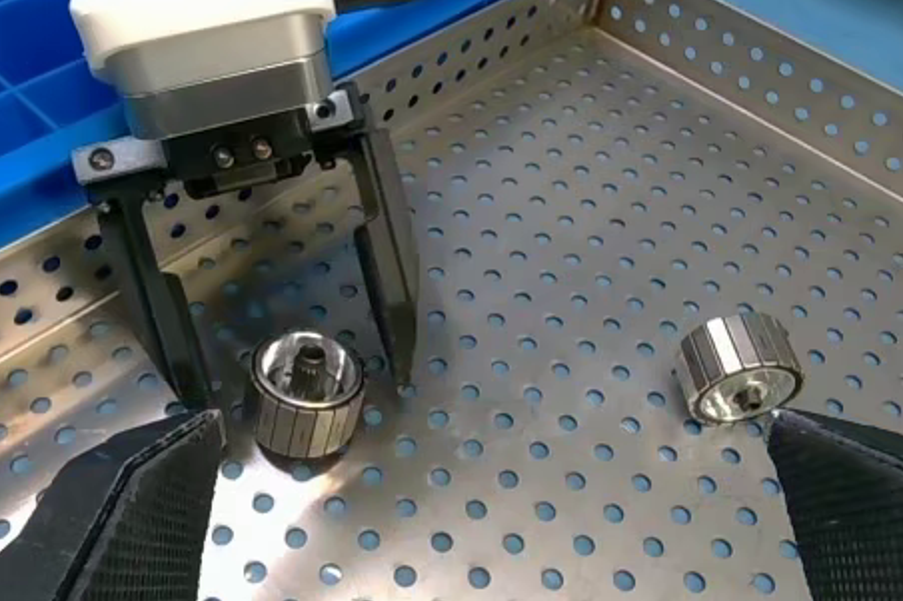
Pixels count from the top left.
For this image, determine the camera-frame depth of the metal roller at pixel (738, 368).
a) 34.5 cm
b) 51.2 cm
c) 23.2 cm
c
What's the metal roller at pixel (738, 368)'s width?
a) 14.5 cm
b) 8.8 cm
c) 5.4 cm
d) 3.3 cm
d
